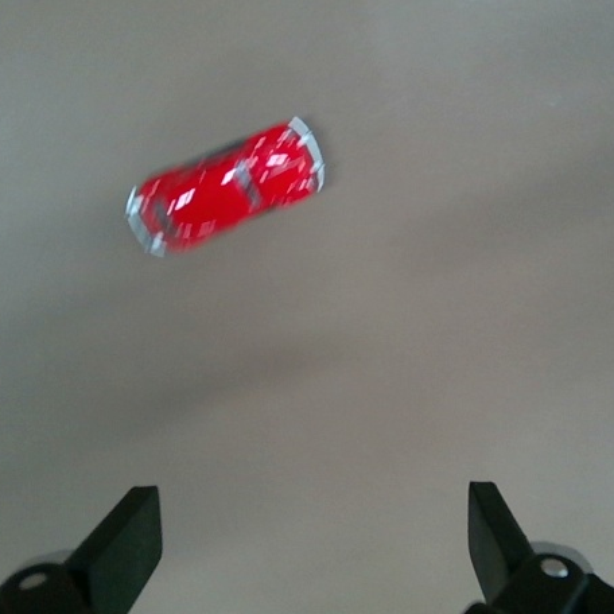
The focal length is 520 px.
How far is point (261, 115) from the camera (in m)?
0.307
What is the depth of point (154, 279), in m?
0.336
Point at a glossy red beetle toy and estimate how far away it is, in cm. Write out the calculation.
Position in the image: (198, 199)
Endpoints: (132, 228), (319, 151)
Span in the image = sqrt((319 - 132)**2 + (228 - 151)**2) = 202 px
Physical span ~ 12.5 cm
Distance = focal length * physical span / span in the image = 520 * 12.5 / 202 = 32.2 cm
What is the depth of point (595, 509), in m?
0.458
